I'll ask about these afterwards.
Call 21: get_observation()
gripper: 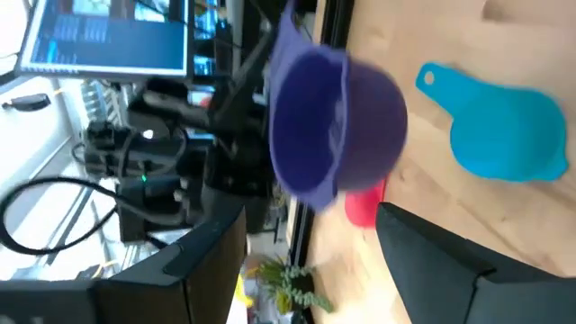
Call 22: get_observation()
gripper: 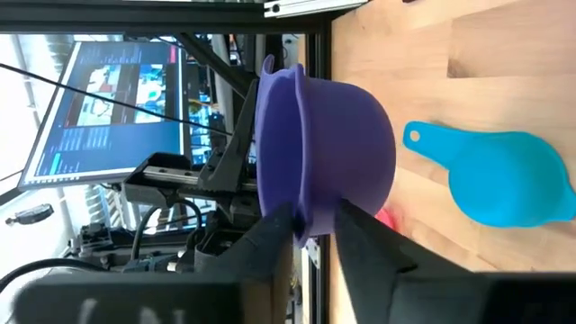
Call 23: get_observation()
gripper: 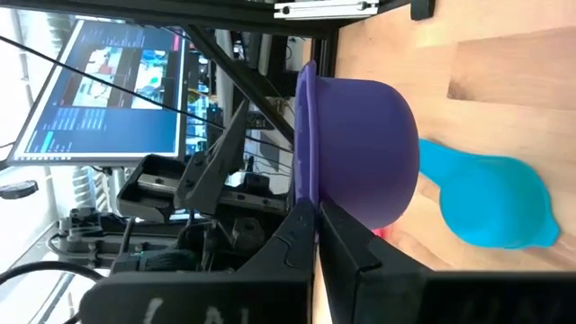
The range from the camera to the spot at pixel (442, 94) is 261 millimeters.
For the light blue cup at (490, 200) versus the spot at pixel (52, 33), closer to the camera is the light blue cup at (490, 200).
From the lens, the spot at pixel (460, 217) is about 204 millimeters away.
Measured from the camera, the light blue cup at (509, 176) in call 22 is 171 millimeters away.
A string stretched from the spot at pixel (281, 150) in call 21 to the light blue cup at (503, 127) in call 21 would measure 138 millimeters.
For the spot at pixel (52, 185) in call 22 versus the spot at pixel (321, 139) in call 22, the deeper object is the spot at pixel (52, 185) in call 22.
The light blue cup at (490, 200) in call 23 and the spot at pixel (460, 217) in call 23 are 27 millimeters apart.
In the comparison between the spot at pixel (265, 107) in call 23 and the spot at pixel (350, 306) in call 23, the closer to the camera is the spot at pixel (350, 306) in call 23.
